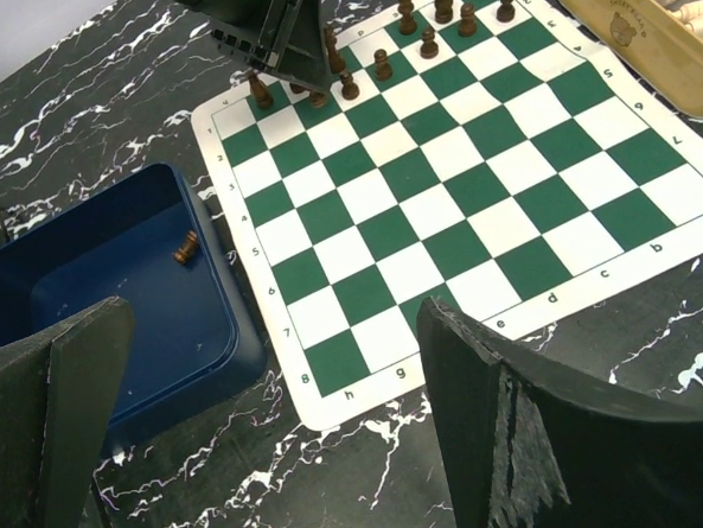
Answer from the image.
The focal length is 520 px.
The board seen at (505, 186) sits 11.4 inches from the gripper's fingertips.
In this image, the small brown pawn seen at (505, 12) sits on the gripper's right.
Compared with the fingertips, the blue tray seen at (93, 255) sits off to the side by 6.9 inches left.
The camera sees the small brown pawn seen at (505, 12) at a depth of 17.6 inches.
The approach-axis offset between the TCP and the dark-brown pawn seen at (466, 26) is 14.0 inches.
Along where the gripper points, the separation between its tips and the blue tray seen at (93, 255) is 8.4 inches.
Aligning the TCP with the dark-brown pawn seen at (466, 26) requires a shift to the right.
